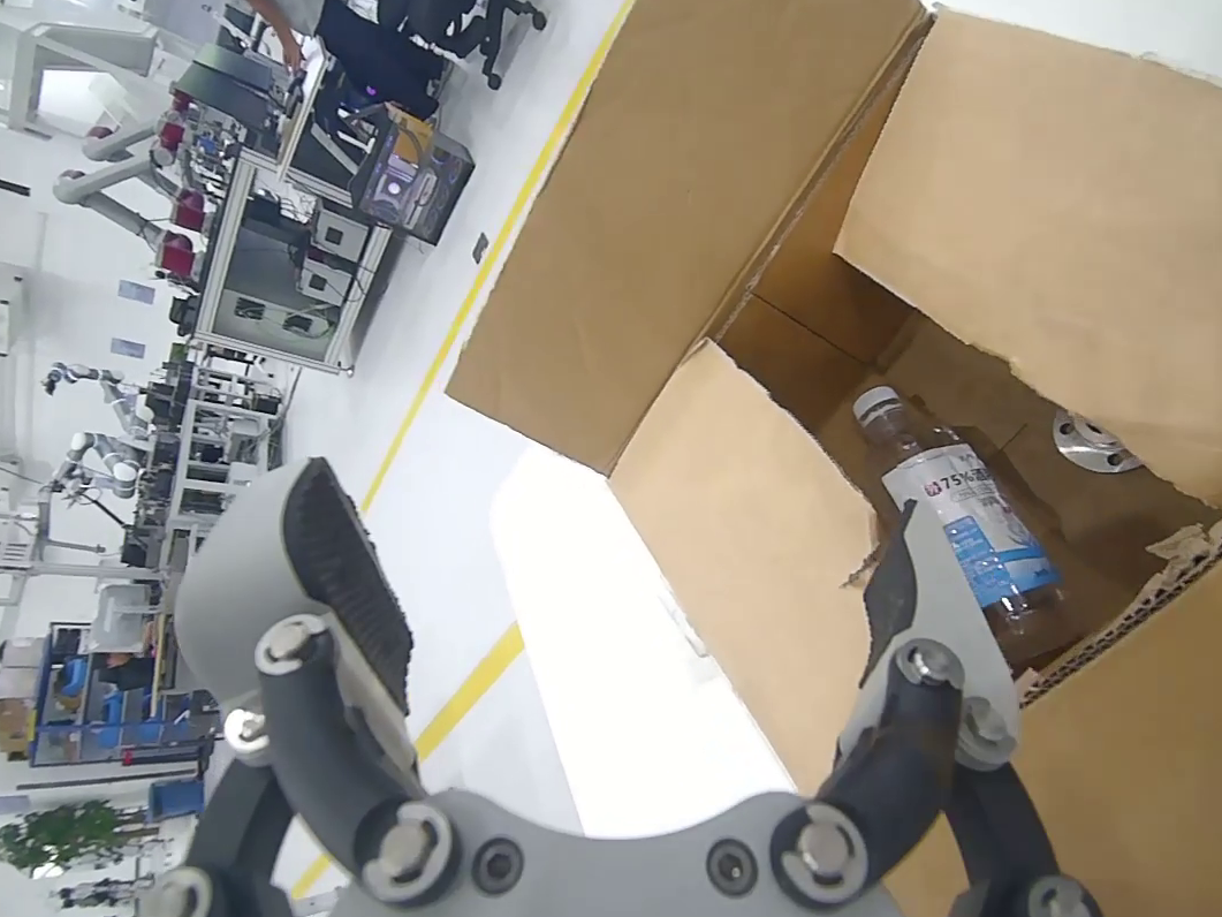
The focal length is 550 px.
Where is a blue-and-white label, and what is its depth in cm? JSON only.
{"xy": [996, 551], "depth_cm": 28.7}
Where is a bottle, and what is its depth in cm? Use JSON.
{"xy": [920, 459], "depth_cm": 32.5}
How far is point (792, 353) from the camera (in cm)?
36.5
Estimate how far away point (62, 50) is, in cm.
380.8
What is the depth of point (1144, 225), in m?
0.180
